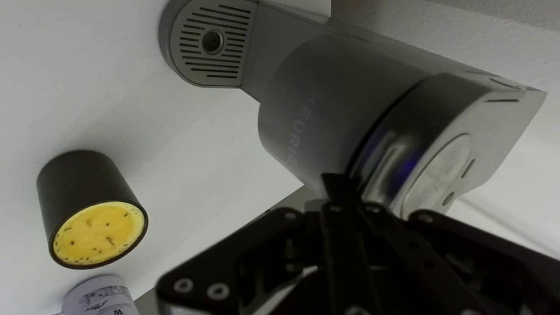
<question>Estimate the camera's range to the spot at x=473, y=268.</question>
<answer>I'd estimate 0.109 m.</answer>
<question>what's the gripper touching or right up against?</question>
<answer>the coffee maker's shiny top end</answer>
<question>What's the length of the vector from the spot at x=33, y=37 to the spot near x=441, y=110?</question>
<answer>Somewhere around 0.336 m.</answer>
<question>For this image, determine the depth of the spot at x=260, y=27.</question>
<answer>It's 0.364 m away.</answer>
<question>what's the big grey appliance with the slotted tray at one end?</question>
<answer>a Keurig coffee maker</answer>
<question>In terms of depth, which comes first from the camera: the spot near x=441, y=110 or the spot at x=246, y=240?</question>
<answer>That would be the spot at x=246, y=240.</answer>
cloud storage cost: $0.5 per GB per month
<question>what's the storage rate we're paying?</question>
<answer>$0.5 per GB per month</answer>
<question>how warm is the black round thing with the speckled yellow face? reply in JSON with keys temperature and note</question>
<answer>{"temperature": null, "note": "can't tell from a photo"}</answer>
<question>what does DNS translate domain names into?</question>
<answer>IP addresses</answer>
